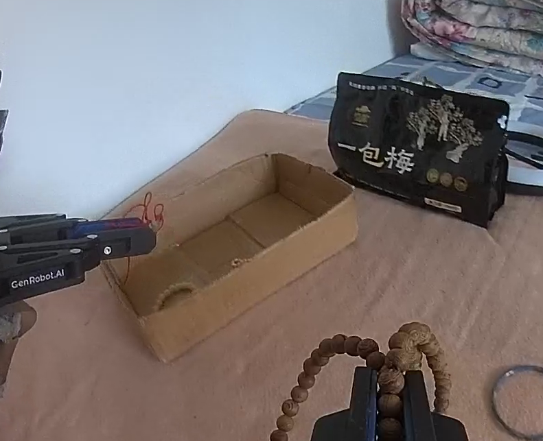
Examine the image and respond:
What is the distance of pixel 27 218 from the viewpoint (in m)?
0.279

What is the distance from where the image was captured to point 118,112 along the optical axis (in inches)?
24.88

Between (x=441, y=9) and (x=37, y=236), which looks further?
(x=441, y=9)

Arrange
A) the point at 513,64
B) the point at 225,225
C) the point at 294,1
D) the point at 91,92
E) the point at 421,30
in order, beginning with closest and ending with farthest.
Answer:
the point at 225,225
the point at 91,92
the point at 294,1
the point at 513,64
the point at 421,30

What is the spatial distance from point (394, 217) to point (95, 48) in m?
0.499

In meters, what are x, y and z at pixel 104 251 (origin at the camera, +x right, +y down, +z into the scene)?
(-0.109, 0.017, 0.258)

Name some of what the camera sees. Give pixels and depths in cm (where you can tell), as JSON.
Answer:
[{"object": "brown wooden bead necklace", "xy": [412, 348]}, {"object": "black snack bag", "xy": [419, 149], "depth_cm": 48.4}, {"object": "dark bangle", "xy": [532, 401]}, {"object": "box", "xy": [240, 266]}]

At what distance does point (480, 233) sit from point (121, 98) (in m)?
0.558

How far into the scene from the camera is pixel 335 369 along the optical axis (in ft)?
1.091

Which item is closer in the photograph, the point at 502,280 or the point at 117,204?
the point at 502,280

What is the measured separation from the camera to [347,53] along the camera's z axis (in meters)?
1.054

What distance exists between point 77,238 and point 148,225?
6.2 cm

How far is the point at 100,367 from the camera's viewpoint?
391 millimetres

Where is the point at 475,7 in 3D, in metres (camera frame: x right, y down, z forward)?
(0.524, -0.620, 0.982)

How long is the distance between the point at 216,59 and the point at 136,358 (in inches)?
21.95

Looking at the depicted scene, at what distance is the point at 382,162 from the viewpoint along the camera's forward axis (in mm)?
520

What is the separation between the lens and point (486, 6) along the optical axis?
962 mm

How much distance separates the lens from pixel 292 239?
0.395m
